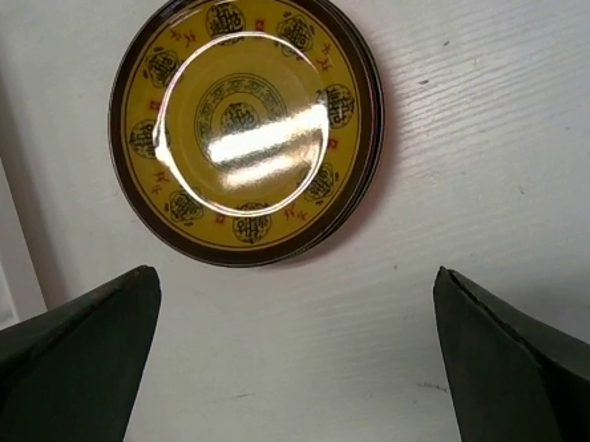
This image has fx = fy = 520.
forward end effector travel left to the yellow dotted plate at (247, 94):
152 millimeters.
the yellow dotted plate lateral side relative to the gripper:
Left.
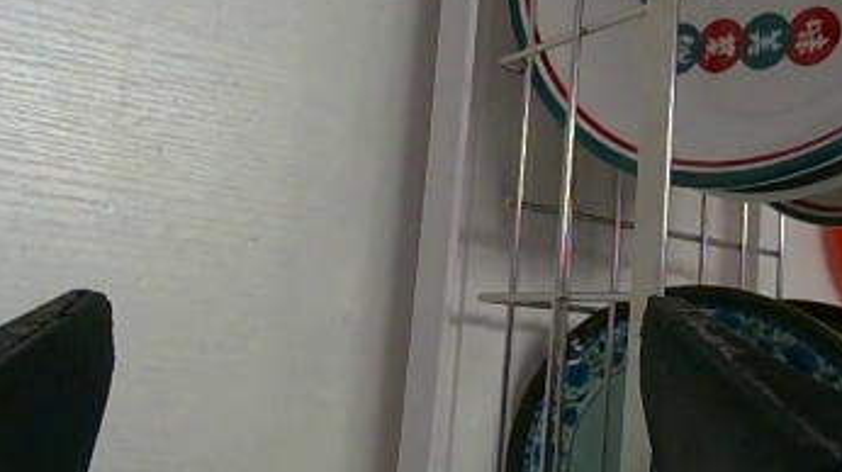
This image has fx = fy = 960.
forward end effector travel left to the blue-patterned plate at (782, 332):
101 millimeters.
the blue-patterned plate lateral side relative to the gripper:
Right.
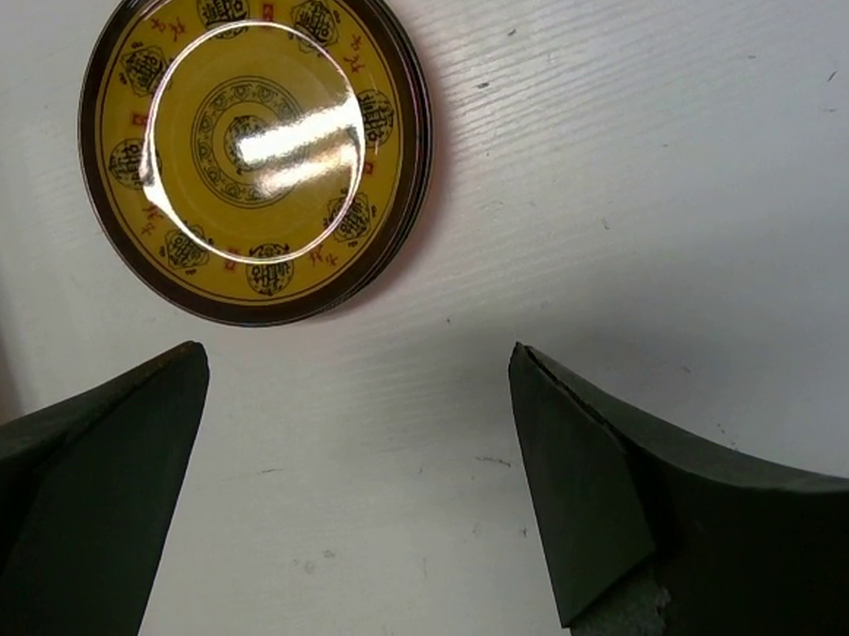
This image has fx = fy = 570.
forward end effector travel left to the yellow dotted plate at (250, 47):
148 millimeters.
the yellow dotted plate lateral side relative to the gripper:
Left.
